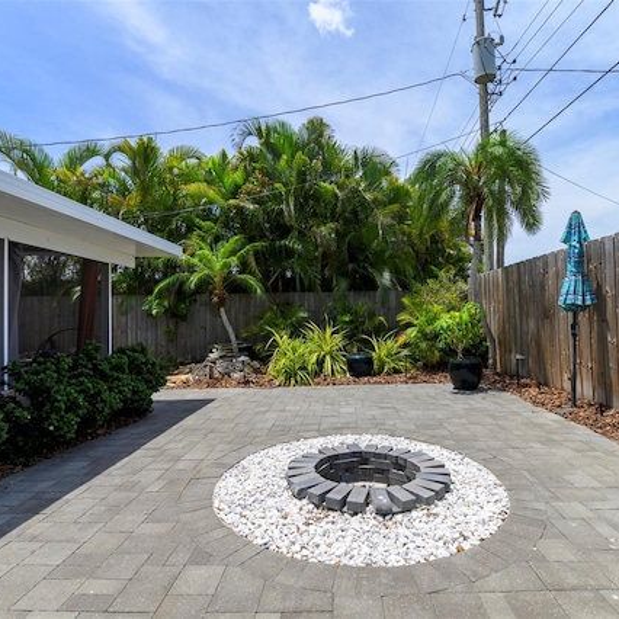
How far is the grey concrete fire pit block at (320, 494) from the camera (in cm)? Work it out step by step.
Opposite edges: (331, 481), (313, 504)
Real span ~ 18.3 cm
Span in the image = sqrt((331 - 313)**2 + (504 - 481)**2) = 29 px
Focal length ~ 430 px
Depth = focal length * real span / span in the image = 430 * 18.3 / 29 = 271.3 cm
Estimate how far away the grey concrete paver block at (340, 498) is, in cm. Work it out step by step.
Opposite edges: (343, 483), (331, 509)
Real span ~ 18.2 cm
Span in the image = sqrt((343 - 331)**2 + (509 - 483)**2) = 29 px
Depth = focal length * real span / span in the image = 430 * 18.2 / 29 = 269.9 cm
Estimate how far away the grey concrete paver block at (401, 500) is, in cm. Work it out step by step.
Opposite edges: (387, 487), (414, 508)
Real span ~ 21.2 cm
Span in the image = sqrt((414 - 387)**2 + (508 - 487)**2) = 34 px
Depth = focal length * real span / span in the image = 430 * 21.2 / 34 = 268.1 cm
